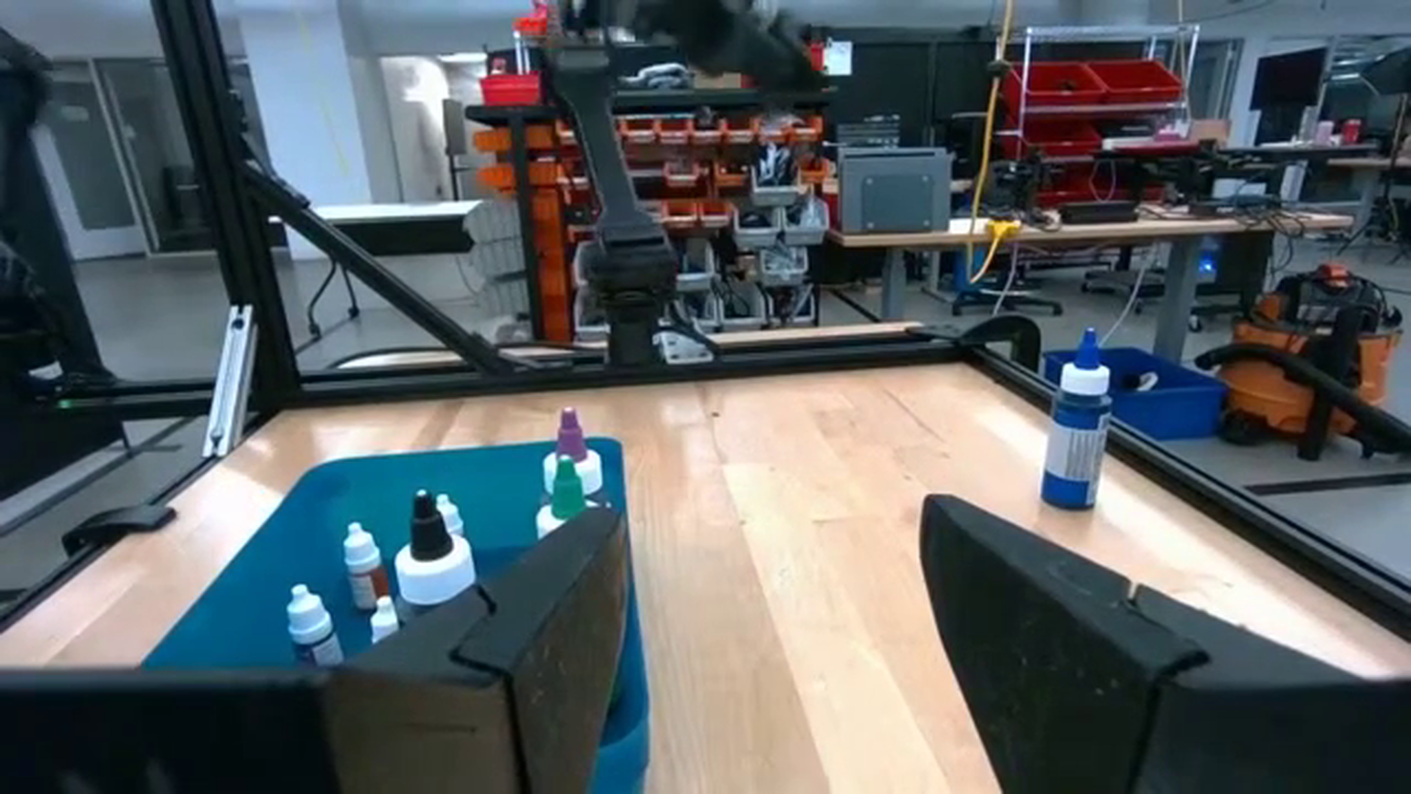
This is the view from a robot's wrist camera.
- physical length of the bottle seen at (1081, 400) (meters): 0.118
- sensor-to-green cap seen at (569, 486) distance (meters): 0.292
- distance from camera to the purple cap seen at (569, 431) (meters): 0.336
